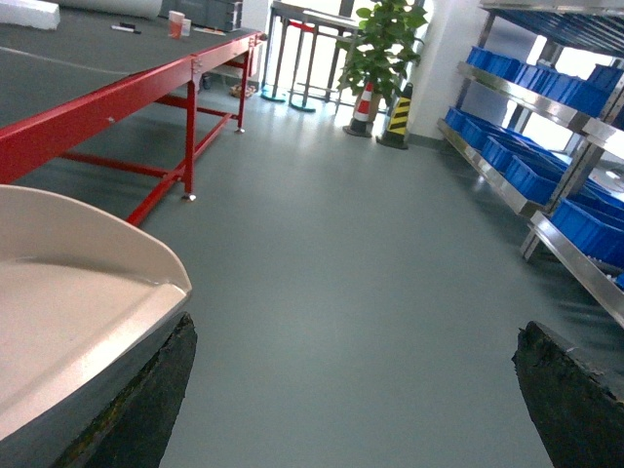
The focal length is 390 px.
Query: Which one is deeper in the image, the spot at 533,313 or the spot at 83,218?
Result: The spot at 533,313
Query: Find the depth of the shelf at 575,172. Report lengths in millimetres. A rough figure will do.
Result: ~2194 mm
Query: Which is nearer in depth, the spot at 27,326 or the spot at 144,391?
Result: The spot at 144,391
Query: The spot at 598,248 is how far from the camera, in millimetres? A rough figure will do.
Result: ~1956 mm
